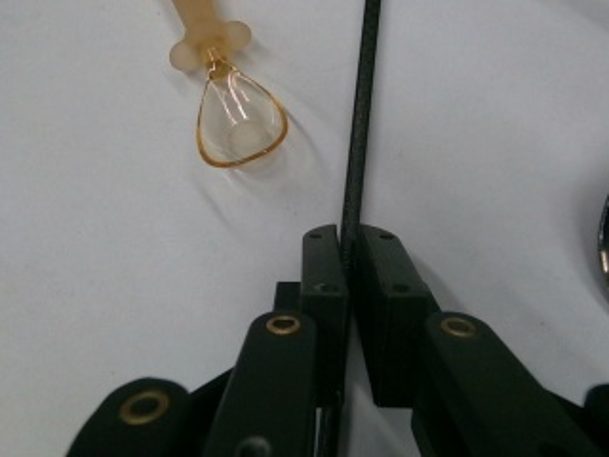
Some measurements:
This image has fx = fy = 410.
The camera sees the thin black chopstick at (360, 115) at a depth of 0.127 meters.
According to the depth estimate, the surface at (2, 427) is 0.102 meters from the camera.
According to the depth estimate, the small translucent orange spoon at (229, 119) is 0.128 meters from the camera.
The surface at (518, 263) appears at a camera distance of 0.109 meters.
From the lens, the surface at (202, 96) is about 0.134 meters away.
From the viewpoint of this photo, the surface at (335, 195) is 0.120 meters away.
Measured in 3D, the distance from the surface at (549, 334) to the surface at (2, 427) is 0.138 meters.
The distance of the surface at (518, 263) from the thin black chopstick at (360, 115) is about 0.062 meters.
